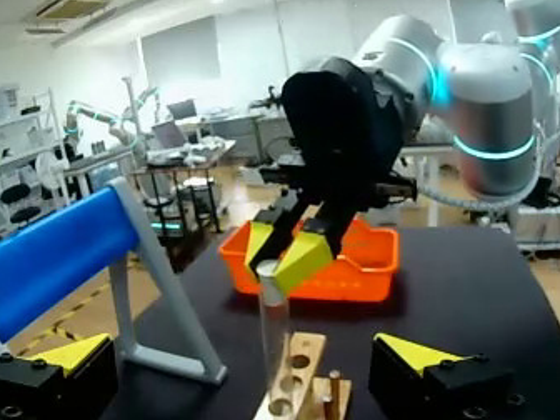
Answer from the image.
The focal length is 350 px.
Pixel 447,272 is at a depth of 58.4 centimetres.
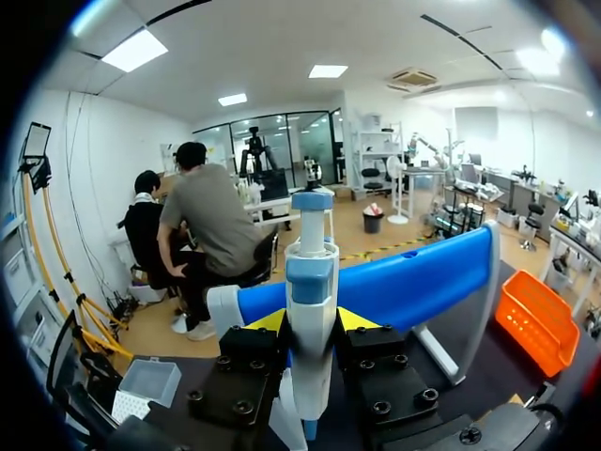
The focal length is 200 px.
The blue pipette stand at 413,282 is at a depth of 13.9 centimetres.
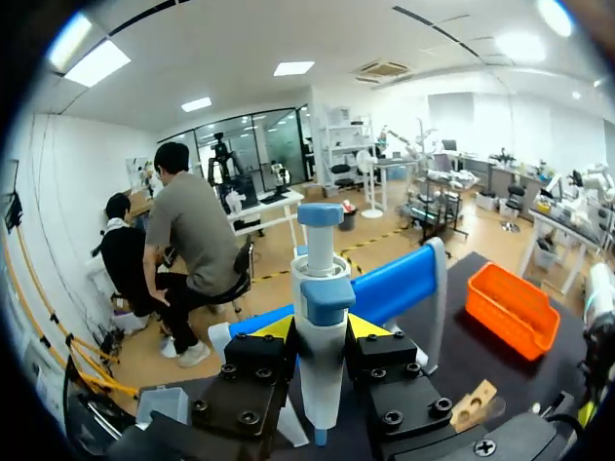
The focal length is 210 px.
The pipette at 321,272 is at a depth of 8.6 centimetres.
